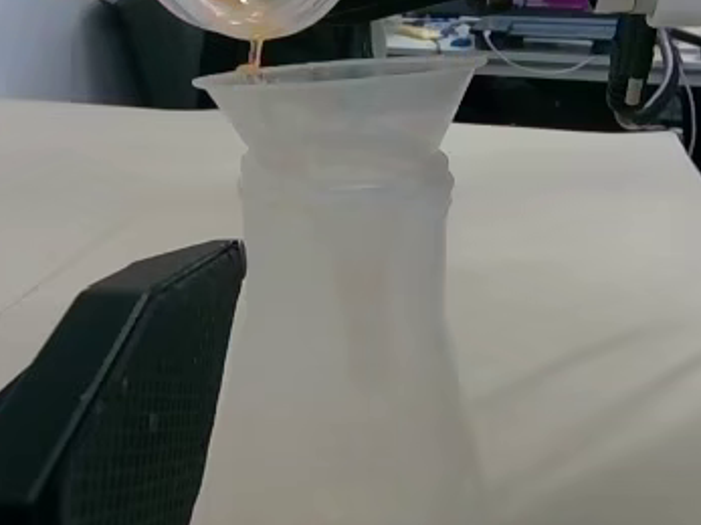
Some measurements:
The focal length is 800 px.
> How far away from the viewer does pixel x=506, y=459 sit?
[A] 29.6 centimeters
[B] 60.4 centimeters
A
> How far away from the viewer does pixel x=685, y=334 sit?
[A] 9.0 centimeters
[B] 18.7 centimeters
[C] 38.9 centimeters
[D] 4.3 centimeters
C
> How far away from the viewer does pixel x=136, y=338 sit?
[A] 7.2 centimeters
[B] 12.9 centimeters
A
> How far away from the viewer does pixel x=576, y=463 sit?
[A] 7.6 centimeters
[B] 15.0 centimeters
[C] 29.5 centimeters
C
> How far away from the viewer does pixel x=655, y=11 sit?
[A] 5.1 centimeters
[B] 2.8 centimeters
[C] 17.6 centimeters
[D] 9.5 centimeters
C
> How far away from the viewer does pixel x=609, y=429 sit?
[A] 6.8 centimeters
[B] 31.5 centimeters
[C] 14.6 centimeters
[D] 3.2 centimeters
B
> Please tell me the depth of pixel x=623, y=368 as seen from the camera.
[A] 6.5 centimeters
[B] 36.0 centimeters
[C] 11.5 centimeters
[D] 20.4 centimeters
B
